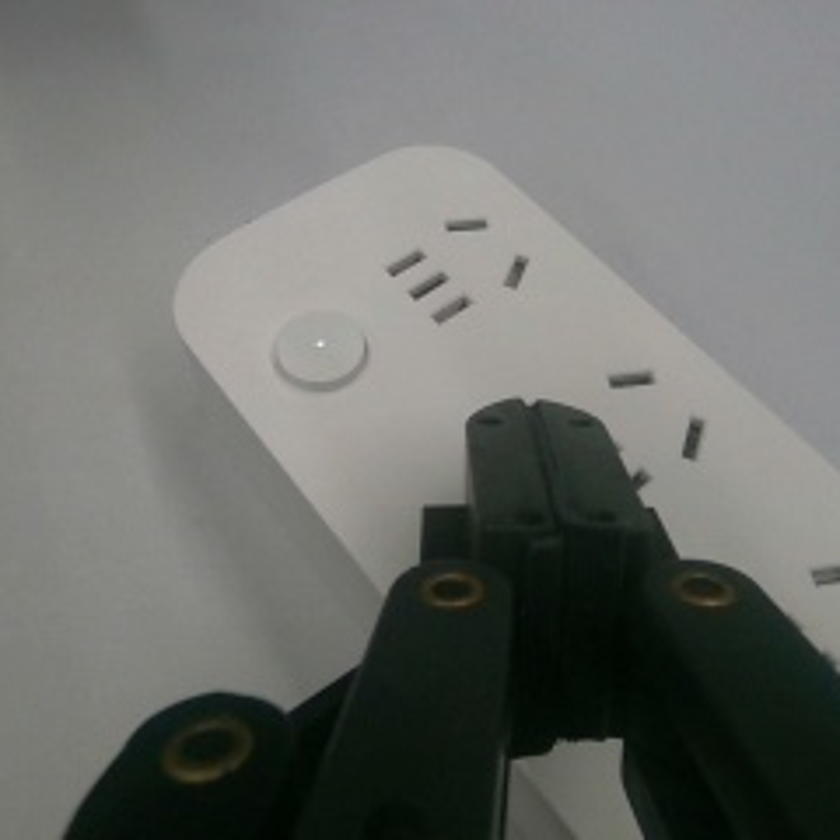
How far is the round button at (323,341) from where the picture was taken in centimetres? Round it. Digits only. 13
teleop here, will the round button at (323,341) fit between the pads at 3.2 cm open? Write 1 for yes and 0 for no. 1
